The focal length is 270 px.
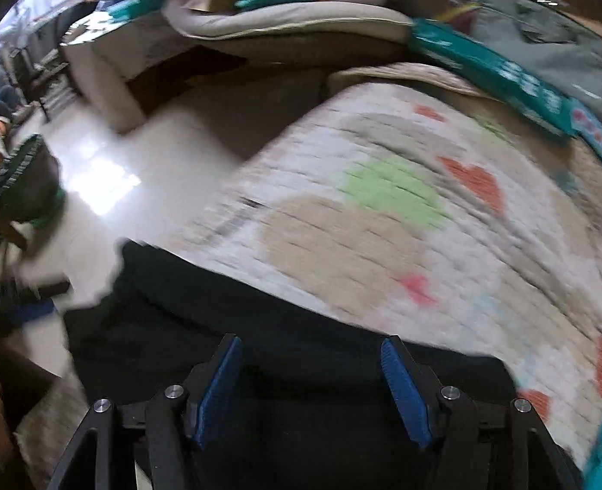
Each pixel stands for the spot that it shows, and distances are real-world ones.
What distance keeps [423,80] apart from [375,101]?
0.124m

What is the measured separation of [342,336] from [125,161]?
93.4 cm

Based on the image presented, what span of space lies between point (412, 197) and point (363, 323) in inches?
5.12

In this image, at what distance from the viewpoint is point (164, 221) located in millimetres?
626

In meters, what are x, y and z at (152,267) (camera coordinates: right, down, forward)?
(-0.112, 0.014, 0.177)

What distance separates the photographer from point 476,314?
0.184 m

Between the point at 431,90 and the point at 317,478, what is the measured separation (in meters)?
0.503

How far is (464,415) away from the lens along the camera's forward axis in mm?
55

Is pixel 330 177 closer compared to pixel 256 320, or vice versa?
pixel 256 320

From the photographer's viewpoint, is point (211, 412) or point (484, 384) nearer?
point (211, 412)

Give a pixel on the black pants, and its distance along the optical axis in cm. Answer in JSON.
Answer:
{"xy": [271, 330], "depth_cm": 16.0}

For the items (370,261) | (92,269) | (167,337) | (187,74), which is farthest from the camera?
(187,74)

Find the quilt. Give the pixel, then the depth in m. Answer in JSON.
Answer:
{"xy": [401, 231], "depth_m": 0.212}

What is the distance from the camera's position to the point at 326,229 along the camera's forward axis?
21.0cm

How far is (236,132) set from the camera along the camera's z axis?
2.653 feet

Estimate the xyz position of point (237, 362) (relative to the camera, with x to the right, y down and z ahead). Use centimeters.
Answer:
(-2.8, 5.1, 10.6)

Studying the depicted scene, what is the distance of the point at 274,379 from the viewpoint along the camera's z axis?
13.9 cm

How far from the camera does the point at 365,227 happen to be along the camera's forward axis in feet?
0.694

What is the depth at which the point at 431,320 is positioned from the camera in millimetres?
179
